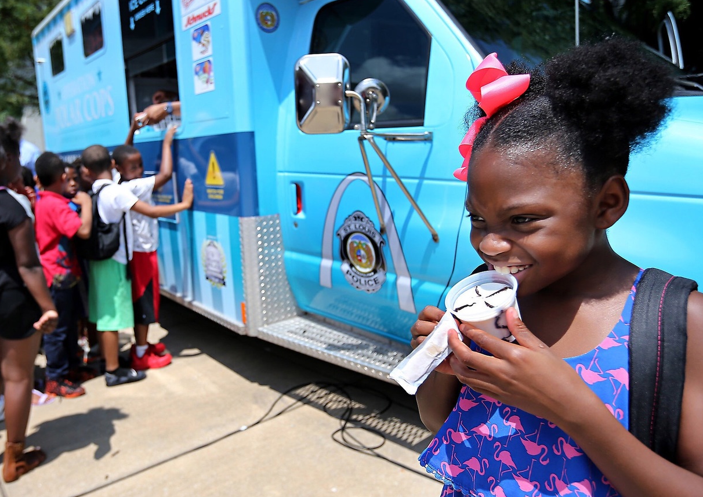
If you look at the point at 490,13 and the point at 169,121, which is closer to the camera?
the point at 490,13

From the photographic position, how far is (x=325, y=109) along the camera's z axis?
2.60 meters

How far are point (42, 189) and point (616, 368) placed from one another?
4.39m

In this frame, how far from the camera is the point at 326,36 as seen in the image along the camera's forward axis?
361 cm

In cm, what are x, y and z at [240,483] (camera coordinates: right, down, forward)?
(-57, 120, 301)

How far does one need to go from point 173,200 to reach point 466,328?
13.3 ft

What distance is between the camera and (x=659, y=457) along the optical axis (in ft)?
3.00

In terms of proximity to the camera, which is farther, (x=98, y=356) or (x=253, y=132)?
(x=98, y=356)

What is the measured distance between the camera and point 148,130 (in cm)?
502

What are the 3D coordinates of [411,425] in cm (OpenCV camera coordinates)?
(35, 105, 351)

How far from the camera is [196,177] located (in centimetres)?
431

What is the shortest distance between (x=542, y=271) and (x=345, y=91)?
1834 millimetres

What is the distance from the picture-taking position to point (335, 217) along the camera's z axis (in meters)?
3.45

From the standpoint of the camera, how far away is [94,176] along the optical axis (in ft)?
14.8

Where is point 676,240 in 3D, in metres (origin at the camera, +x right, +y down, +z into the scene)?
(1.13, -0.03, 2.11)

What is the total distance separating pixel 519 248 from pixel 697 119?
62.8 inches

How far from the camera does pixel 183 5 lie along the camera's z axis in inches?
161

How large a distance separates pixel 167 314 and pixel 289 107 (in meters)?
3.28

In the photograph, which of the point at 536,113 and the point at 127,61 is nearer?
the point at 536,113

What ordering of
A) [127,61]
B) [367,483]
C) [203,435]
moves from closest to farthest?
[367,483] → [203,435] → [127,61]

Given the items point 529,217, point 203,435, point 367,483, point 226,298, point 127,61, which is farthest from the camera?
point 127,61

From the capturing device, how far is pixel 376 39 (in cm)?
327

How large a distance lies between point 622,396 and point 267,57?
325cm
